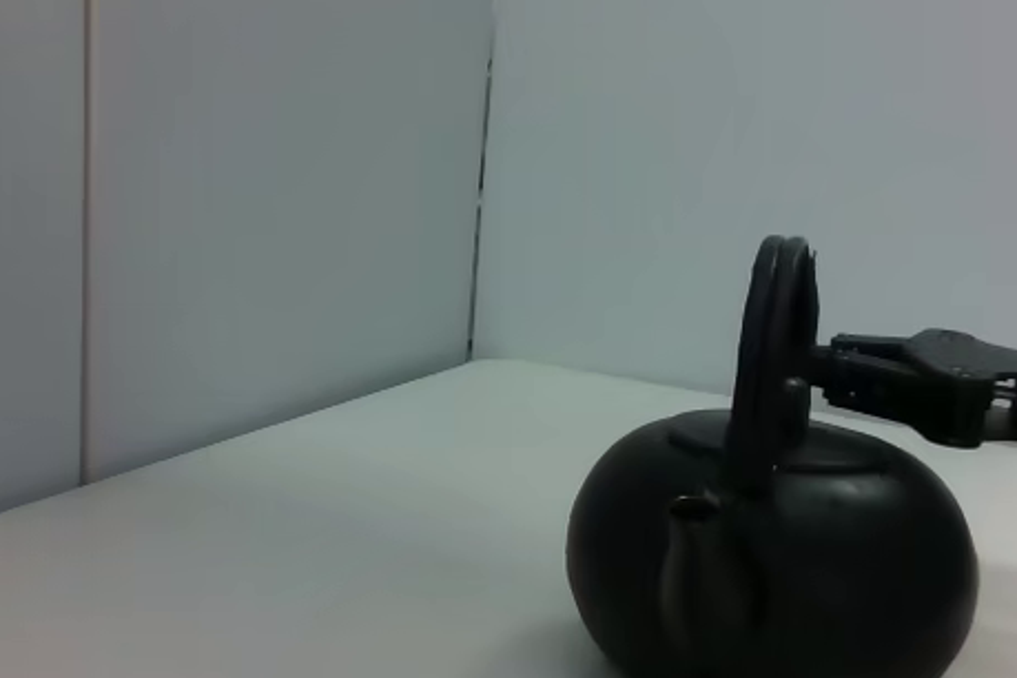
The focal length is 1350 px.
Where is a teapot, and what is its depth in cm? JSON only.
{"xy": [769, 563], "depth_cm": 39.9}
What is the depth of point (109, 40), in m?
0.62
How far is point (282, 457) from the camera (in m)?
0.71
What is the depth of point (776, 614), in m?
0.40
